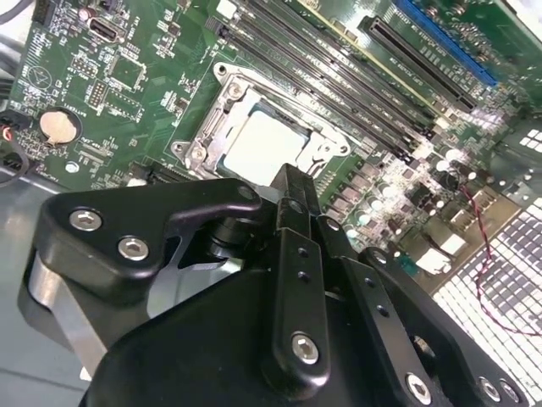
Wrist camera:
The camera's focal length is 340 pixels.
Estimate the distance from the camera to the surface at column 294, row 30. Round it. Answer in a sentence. The surface at column 294, row 30 is at a depth of 7 inches.
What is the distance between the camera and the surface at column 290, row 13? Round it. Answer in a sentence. The surface at column 290, row 13 lies at roughly 7 inches from the camera.
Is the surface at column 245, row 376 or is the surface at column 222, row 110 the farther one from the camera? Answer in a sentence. Between the surface at column 245, row 376 and the surface at column 222, row 110, the object deeper in the scene is the surface at column 222, row 110.
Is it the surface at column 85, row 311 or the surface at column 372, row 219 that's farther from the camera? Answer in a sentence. Measured from the camera, the farther of the surface at column 85, row 311 and the surface at column 372, row 219 is the surface at column 372, row 219.
